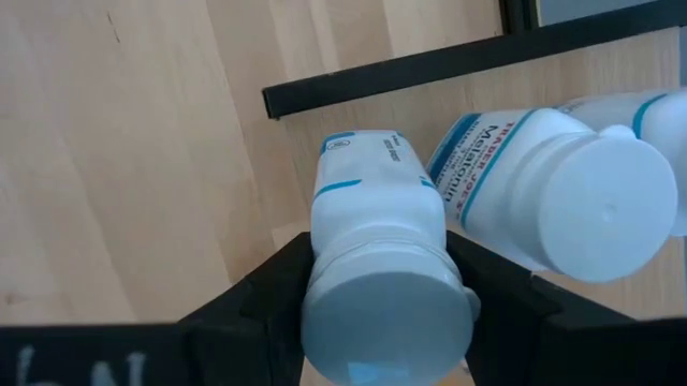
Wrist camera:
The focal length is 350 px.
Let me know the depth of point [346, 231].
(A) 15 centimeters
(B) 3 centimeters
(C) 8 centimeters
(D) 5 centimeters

C

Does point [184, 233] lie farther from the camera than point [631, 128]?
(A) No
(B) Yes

B

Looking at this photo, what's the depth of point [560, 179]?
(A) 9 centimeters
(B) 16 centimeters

A

